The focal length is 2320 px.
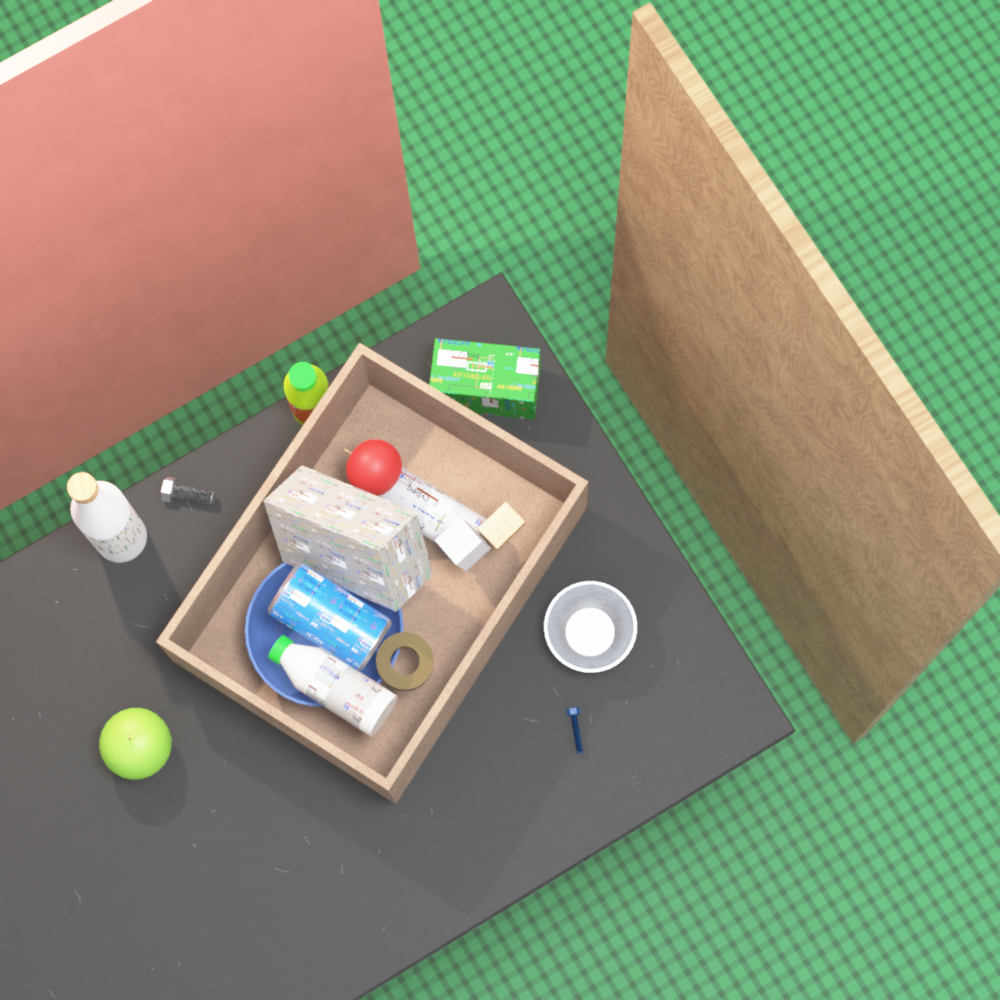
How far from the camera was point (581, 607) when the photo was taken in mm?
2624

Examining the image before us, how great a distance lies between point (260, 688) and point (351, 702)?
16.4cm

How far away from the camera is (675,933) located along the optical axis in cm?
317.8

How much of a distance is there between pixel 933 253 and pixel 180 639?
1.404 m

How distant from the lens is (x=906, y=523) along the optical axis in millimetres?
2376

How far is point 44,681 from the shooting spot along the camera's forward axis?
2622mm

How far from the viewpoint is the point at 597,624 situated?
262.1 centimetres

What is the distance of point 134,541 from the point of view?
102.73 inches

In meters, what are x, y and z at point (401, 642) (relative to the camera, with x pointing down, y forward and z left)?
(0.156, 2.537, 0.108)

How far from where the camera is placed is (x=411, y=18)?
3520 mm

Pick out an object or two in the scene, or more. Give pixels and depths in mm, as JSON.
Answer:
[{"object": "bolt", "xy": [184, 492], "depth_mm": 2653}, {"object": "block", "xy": [501, 526], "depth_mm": 2576}]

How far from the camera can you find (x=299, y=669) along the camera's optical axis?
2.504 m

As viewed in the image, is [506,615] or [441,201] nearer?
[506,615]

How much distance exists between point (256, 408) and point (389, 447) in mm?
839

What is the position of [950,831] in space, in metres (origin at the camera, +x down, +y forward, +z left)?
(0.457, 3.205, -0.621)

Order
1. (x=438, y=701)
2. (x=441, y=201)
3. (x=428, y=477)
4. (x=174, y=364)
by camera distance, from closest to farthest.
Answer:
1. (x=438, y=701)
2. (x=428, y=477)
3. (x=174, y=364)
4. (x=441, y=201)

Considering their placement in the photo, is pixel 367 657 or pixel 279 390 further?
pixel 279 390

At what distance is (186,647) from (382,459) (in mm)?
308
